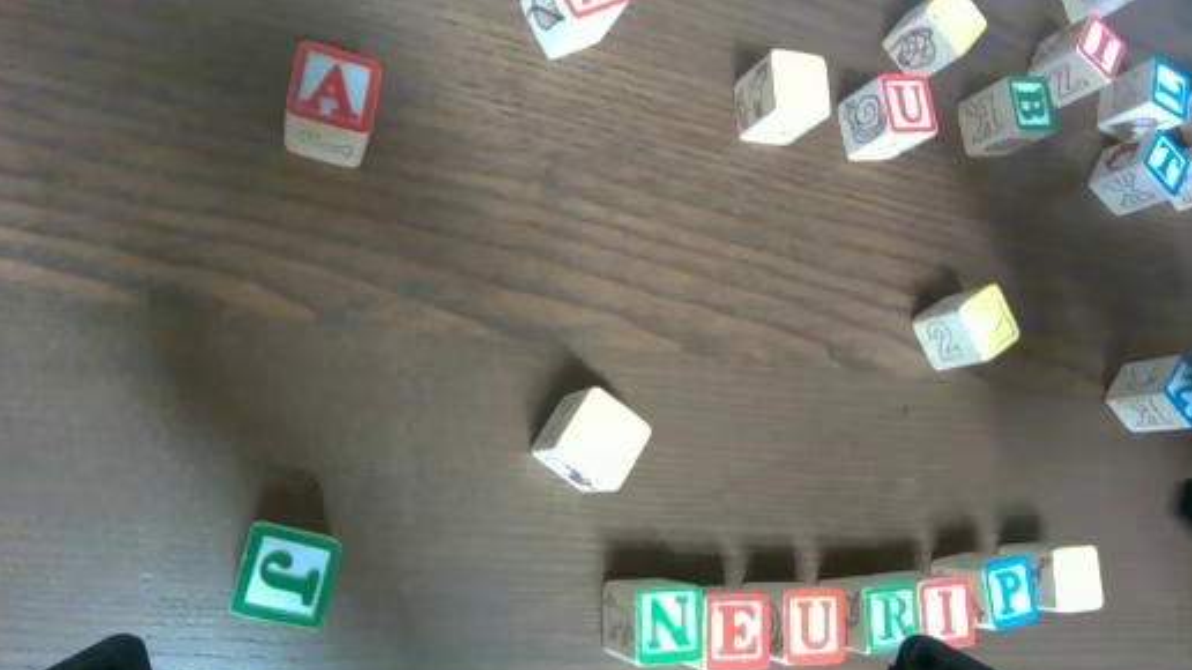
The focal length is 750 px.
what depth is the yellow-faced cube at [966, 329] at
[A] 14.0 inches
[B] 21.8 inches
A
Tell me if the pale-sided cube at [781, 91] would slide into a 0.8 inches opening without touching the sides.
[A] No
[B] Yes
A
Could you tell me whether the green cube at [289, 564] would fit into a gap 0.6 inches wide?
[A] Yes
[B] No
B
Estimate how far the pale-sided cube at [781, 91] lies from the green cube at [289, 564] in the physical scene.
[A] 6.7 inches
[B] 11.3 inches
B
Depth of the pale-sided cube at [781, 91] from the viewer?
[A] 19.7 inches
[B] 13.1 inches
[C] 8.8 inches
B
